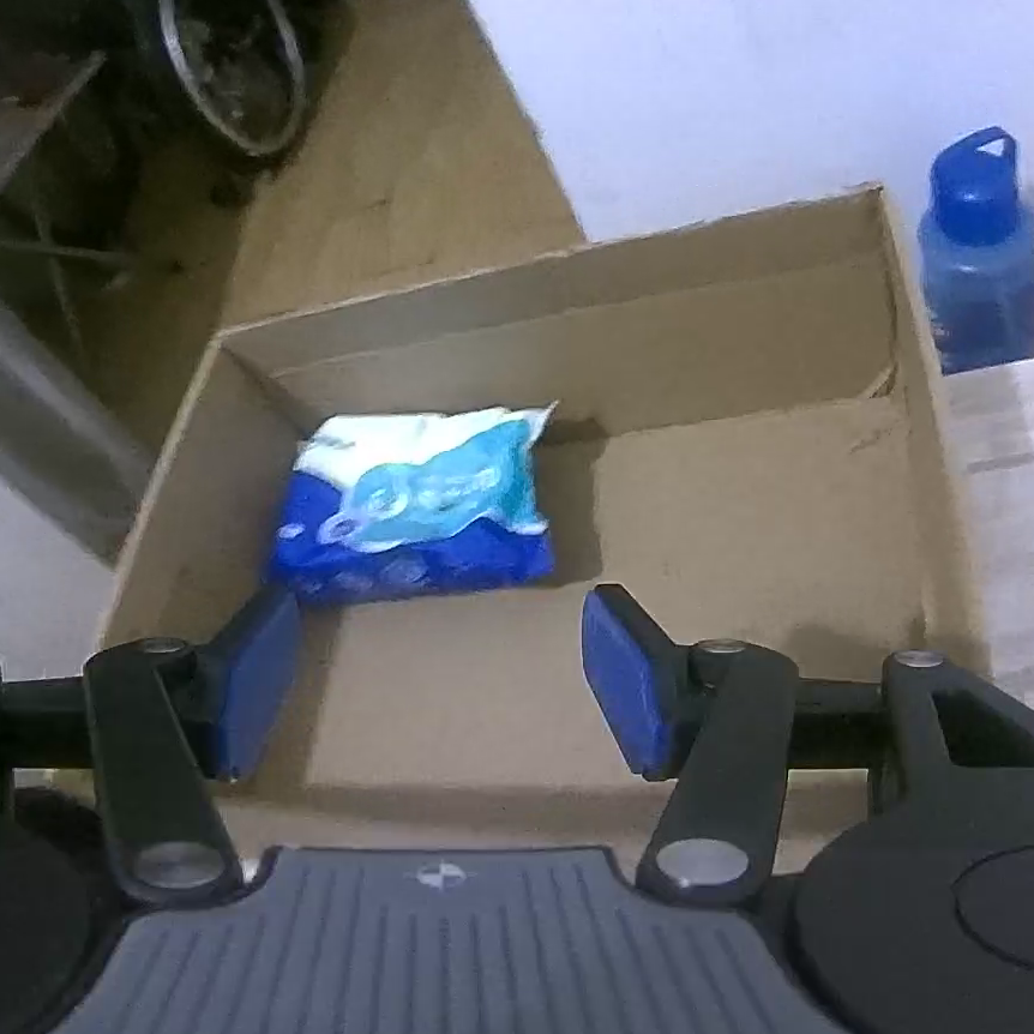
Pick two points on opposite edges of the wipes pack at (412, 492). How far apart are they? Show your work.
Actual size ~ 8.2 cm
Edge pixels: (408, 415), (418, 594)
Apparent size = sqrt((418 - 408)**2 + (594 - 415)**2) = 179 px
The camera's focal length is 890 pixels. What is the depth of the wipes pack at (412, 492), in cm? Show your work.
Distance = focal length * actual size / apparent size = 890 * 8.2 / 179 = 40.8 cm
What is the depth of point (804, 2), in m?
0.58
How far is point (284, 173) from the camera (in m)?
1.81
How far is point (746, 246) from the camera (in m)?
0.31
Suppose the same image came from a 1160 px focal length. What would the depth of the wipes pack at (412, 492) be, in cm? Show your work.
Distance = focal length * actual size / apparent size = 1160 * 8.2 / 179 = 53.1 cm
